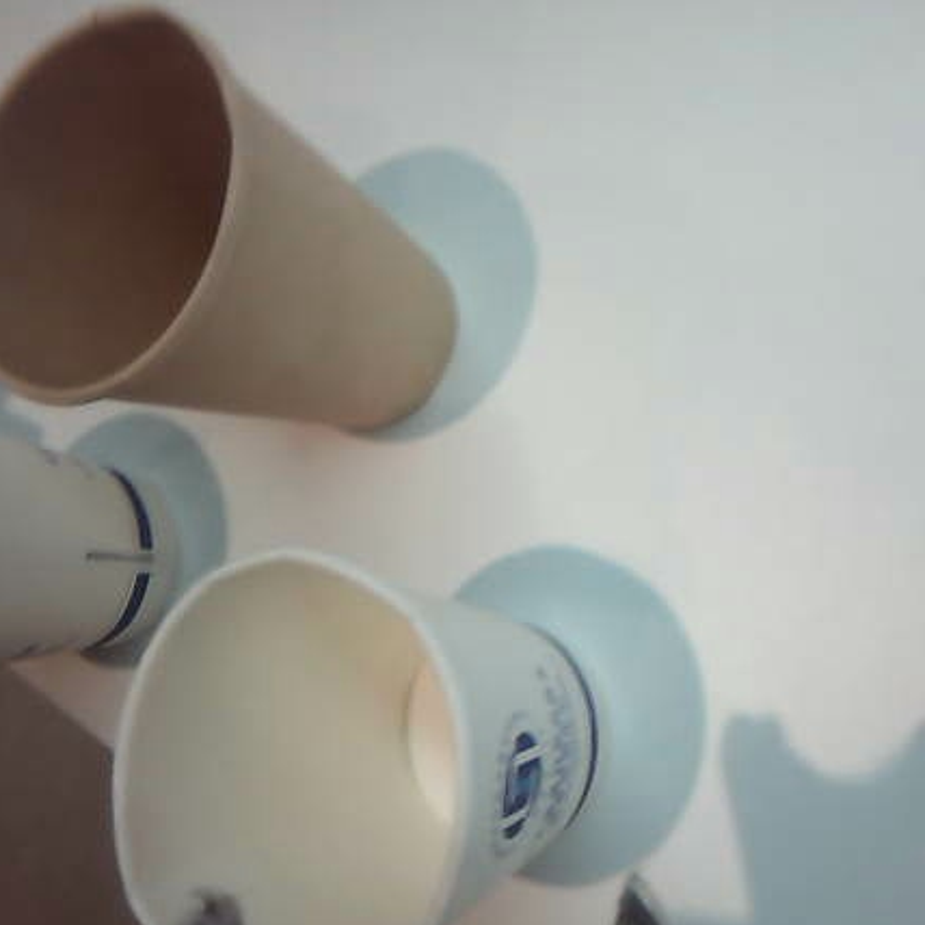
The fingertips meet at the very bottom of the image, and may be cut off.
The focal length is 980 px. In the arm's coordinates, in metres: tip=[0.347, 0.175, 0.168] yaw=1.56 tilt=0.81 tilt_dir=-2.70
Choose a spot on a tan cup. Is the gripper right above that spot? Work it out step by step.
Tan cup: at (163, 249)
Going straight down, the gripper lands at: (744, 779)
Offset right in the picture ≈ -0.117 m
Offset up in the picture ≈ 0.116 m
Picture right, in the arm's axes = (cos(yaw), sin(yaw)) = (cos(1.56), sin(1.56)) = (0.011, 1.000)
Picture up, in the arm's axes = (-sin(yaw), cos(yaw)) = (-1.000, 0.011)
Move = offset right × picture right + offset up × picture up = -0.117 × (0.011, 1.000) + 0.116 × (-1.000, 0.011) = (-0.117, -0.116) m
Target = tip + move = (0.347, 0.175) + (-0.117, -0.116) = (0.230, 0.059) m
Distance to move = √((-0.117)² + (-0.116)²) = 0.165 m
Lined up (within 0.02 m)? 0.165 ≥ 0.02, so no
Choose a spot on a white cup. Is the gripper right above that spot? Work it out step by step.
White cup: at (351, 746)
Going straight down, the gripper lands at: (744, 779)
Offset right in the picture ≈ -0.084 m
Offset up in the picture ≈ 0.004 m
Picture right, in the arm's axes = (cos(yaw), sin(yaw)) = (cos(1.56), sin(1.56)) = (0.011, 1.000)
Picture up, in the arm's axes = (-sin(yaw), cos(yaw)) = (-1.000, 0.011)
Move = offset right × picture right + offset up × picture up = -0.084 × (0.011, 1.000) + 0.004 × (-1.000, 0.011) = (-0.005, -0.084) m
Target = tip + move = (0.347, 0.175) + (-0.005, -0.084) = (0.342, 0.091) m
Distance to move = √((-0.005)² + (-0.084)²) = 0.084 m
Lined up (within 0.02 m)? 0.084 ≥ 0.02, so no
